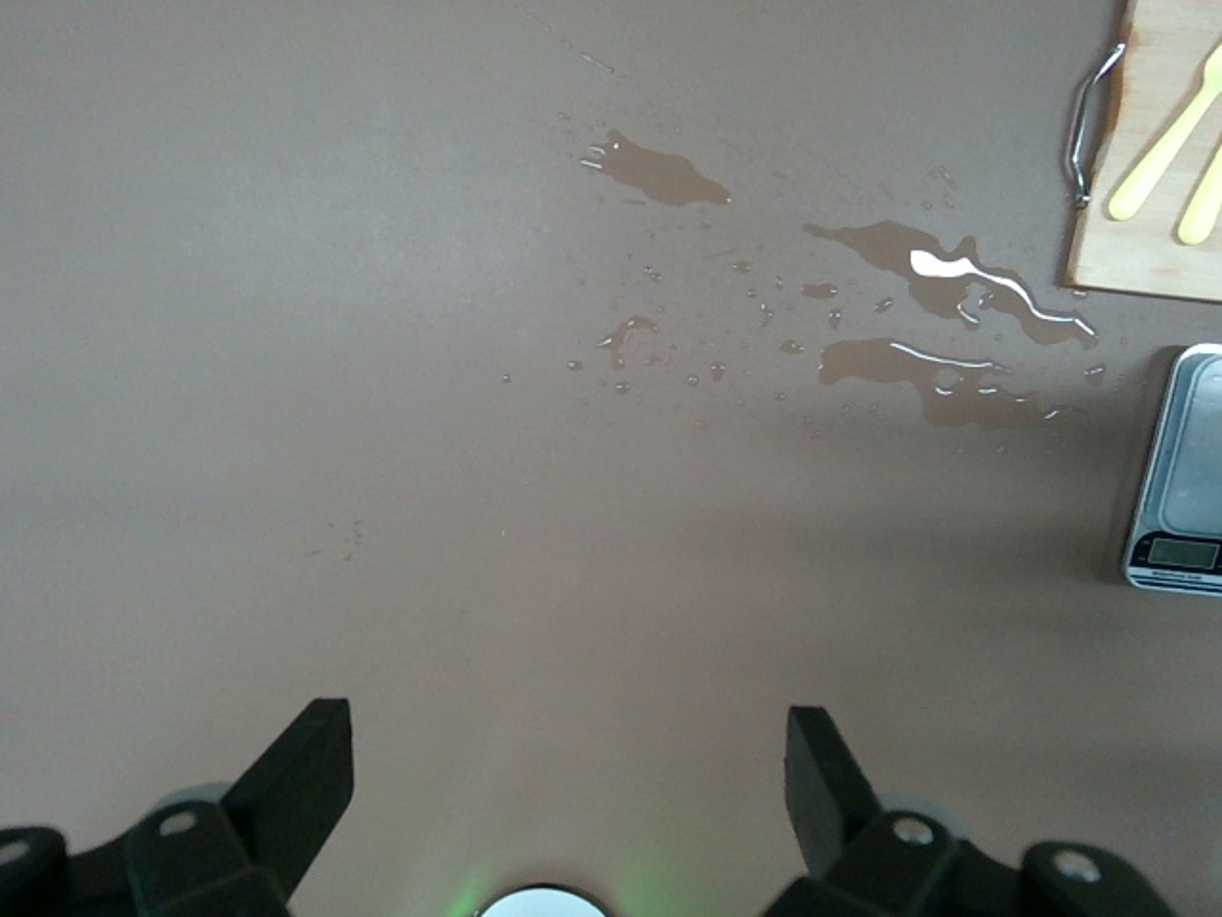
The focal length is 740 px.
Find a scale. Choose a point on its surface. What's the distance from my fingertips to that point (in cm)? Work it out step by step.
Where the fingertips would meet: pixel (570, 746), depth ~ 16.4 cm
Scale: pixel (1173, 554), depth ~ 60.8 cm
Ahead = object depth - fingertip depth = 60.8 - 16.4 = 44.4 cm
Right of the fingertips ~ 47.1 cm
Down from the fingertips ~ 1.1 cm
Distance = sqrt(ahead**2 + right**2 + down**2) = sqrt(44.4**2 + 47.1**2 + 1.1**2) = 64.7 cm
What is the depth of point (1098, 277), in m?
0.574
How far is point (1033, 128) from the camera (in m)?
0.564
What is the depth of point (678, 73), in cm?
56.2
